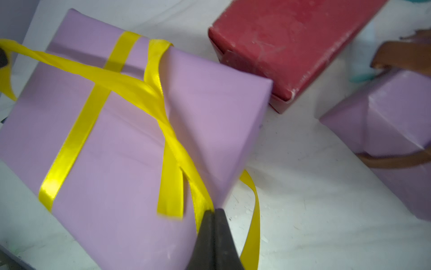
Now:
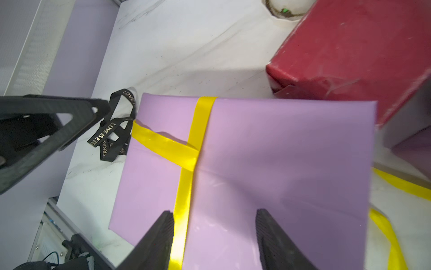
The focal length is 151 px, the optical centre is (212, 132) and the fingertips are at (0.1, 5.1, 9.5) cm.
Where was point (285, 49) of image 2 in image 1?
[227, 13]
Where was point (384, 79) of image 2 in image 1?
[303, 48]
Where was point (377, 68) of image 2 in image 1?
[300, 38]
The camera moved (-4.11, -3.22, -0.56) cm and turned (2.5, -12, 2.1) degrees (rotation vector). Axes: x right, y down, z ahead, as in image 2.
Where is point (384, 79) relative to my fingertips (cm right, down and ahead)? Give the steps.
Match in image 1: (303, 48)
Lens distortion: small, but non-square pixels can throw off triangulation
Depth ≈ 14.6 cm
Right of the camera ≈ 16.7 cm
Down from the camera ≈ -4.7 cm
From the fingertips = (right, down, depth) - fingertips = (16.7, -4.7, 14.6) - (0.1, 5.1, 9.5) = (16.6, -9.8, 5.1) cm
Between the fingers? no
